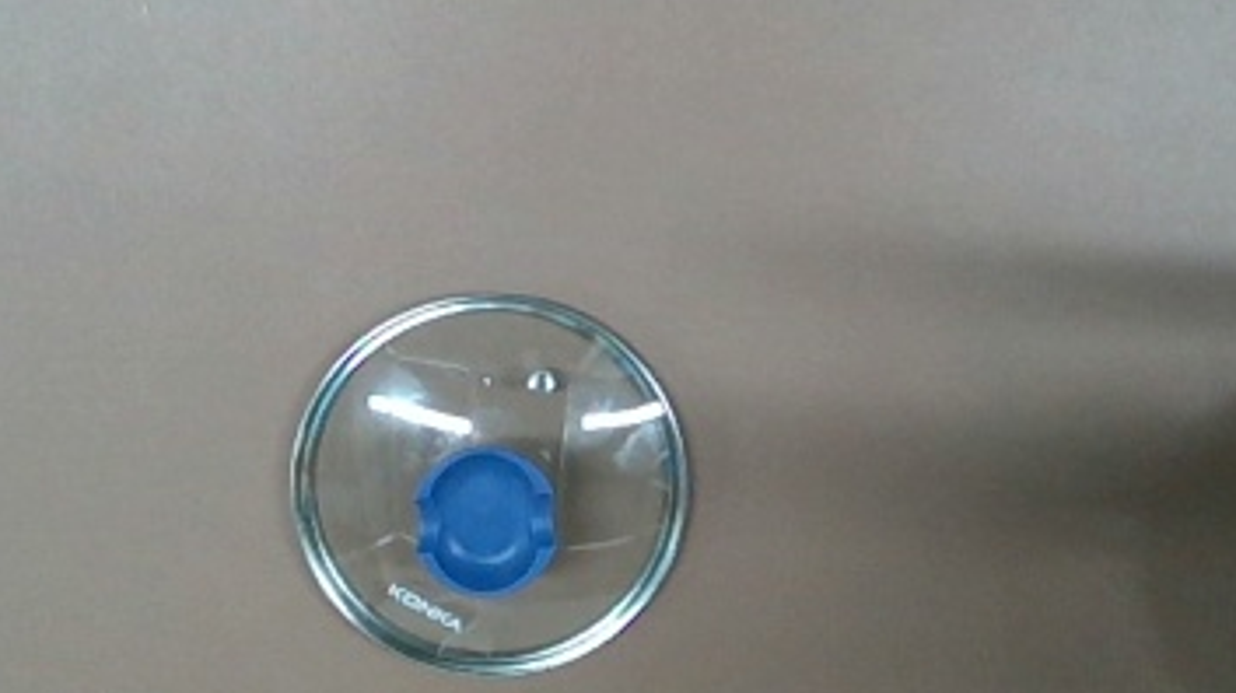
What gripper opening do I need for the blue knob @ (484, 498)? -> 5.3 cm
